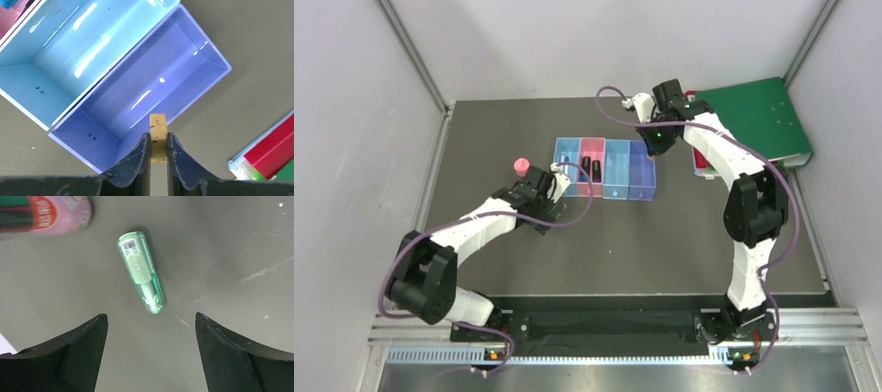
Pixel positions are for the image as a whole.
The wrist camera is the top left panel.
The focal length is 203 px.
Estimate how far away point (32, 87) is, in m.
0.206
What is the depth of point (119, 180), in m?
0.068
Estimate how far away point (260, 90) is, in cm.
26.8
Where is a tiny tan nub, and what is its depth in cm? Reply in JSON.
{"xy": [158, 123], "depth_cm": 15.7}
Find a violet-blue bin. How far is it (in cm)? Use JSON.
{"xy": [155, 81], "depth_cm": 25.1}
